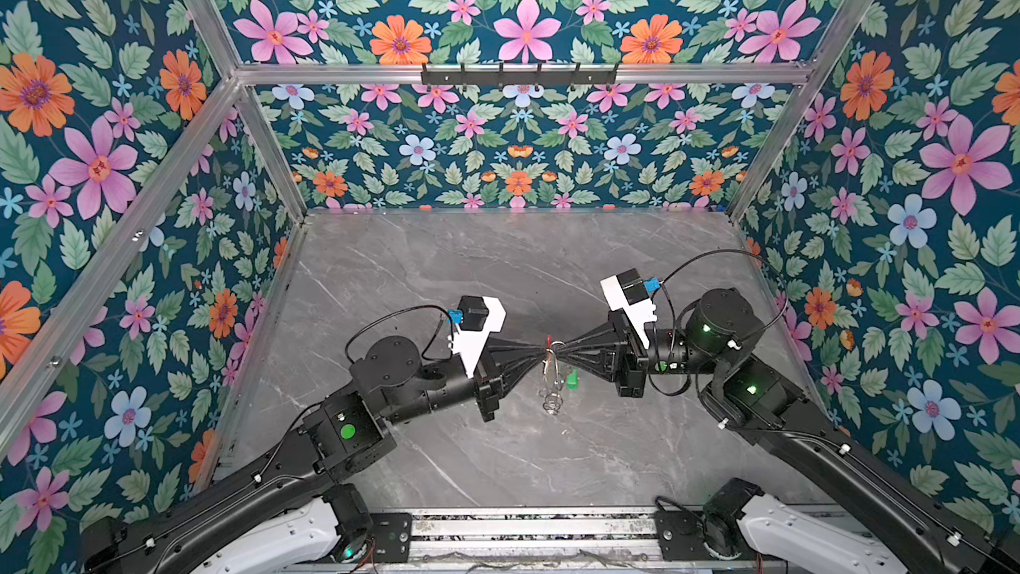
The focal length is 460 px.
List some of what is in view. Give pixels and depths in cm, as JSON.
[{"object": "aluminium base rail", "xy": [599, 536], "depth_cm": 77.1}]
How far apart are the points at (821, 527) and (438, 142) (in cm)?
97.3
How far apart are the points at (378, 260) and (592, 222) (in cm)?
56.1
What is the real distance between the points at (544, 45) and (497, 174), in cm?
34.7
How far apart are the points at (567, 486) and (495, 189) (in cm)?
72.4
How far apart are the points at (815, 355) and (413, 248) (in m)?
0.936
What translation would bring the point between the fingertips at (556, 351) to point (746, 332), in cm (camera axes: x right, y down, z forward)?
18.9, -4.0, -9.9
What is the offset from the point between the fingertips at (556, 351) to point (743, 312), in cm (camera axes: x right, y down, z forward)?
19.5, -5.9, -8.0
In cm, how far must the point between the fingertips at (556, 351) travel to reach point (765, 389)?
24.0
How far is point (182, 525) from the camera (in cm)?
42.8
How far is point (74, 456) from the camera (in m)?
0.619
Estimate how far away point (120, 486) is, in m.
0.696
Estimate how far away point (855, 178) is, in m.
0.869
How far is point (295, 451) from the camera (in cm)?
48.0
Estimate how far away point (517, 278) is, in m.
1.106
